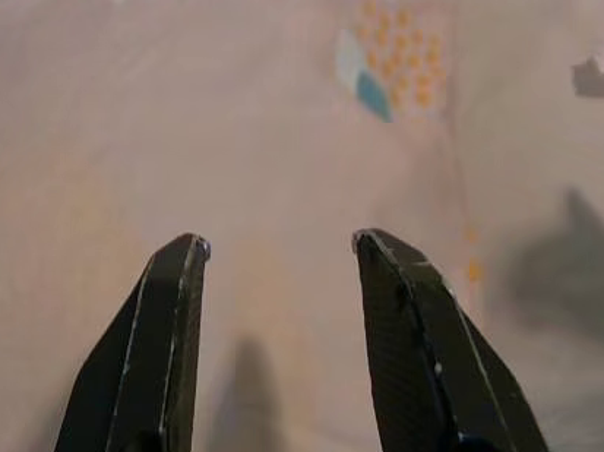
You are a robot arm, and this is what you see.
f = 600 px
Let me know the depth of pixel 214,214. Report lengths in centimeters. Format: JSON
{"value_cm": 18.0}
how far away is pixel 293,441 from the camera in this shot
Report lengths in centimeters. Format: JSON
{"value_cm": 15.2}
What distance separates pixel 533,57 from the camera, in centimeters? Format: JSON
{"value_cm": 42.6}
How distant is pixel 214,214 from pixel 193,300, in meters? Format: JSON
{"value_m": 0.091}
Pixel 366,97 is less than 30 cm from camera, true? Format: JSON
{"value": true}
